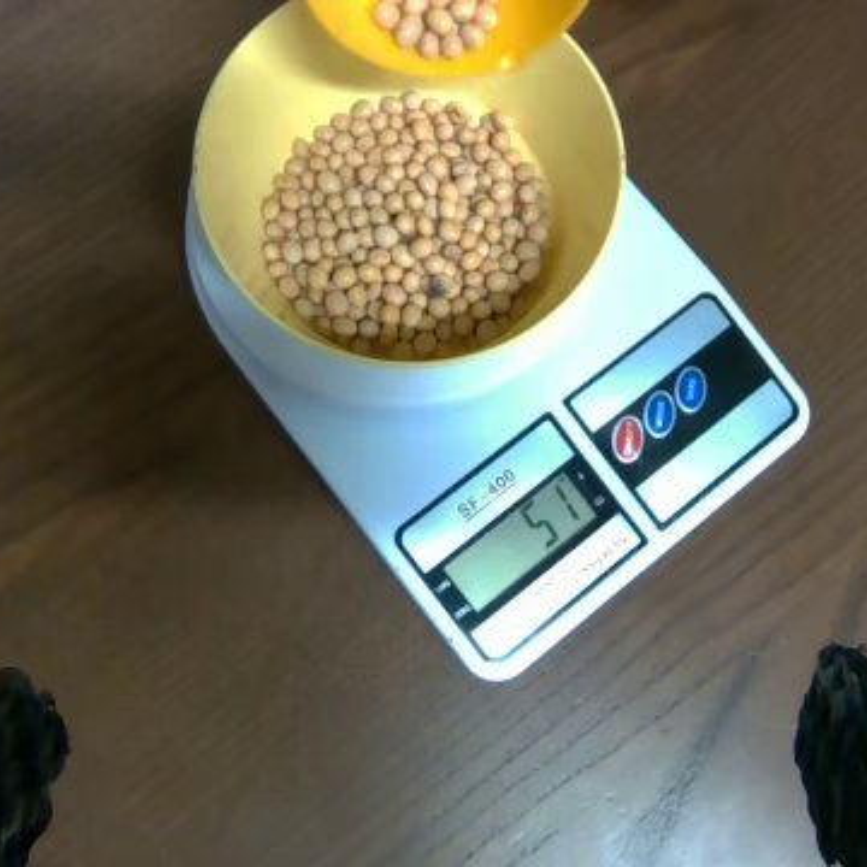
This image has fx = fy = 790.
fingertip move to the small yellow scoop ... right: 2.0 centimeters, up: 7.1 centimeters and forward: 18.3 centimeters
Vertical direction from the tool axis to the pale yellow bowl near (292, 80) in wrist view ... up
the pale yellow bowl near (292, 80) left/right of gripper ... left
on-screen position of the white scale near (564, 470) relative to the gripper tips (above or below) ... above
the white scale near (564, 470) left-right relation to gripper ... right
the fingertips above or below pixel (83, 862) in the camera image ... above
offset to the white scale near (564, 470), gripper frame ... right: 4.6 centimeters, down: 5.5 centimeters and forward: 16.2 centimeters
